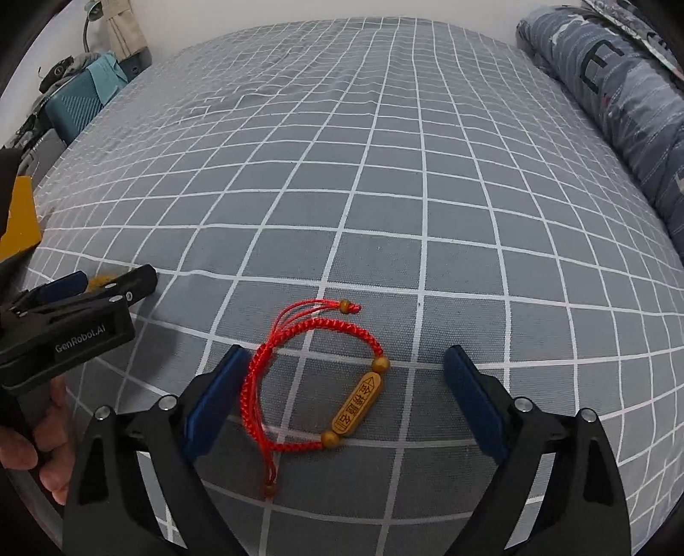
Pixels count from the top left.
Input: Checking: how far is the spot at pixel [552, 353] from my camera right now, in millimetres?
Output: Roughly 107 millimetres from the viewpoint.
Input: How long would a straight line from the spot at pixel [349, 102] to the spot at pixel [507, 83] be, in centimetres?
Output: Just about 37.7 centimetres.
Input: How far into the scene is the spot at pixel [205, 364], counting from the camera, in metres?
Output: Close to 0.111 metres.
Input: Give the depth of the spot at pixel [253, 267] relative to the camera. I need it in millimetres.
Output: 141 millimetres, roughly.
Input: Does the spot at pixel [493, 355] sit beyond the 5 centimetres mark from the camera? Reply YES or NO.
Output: YES
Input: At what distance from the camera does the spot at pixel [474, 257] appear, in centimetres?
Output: About 14.2 centimetres from the camera.
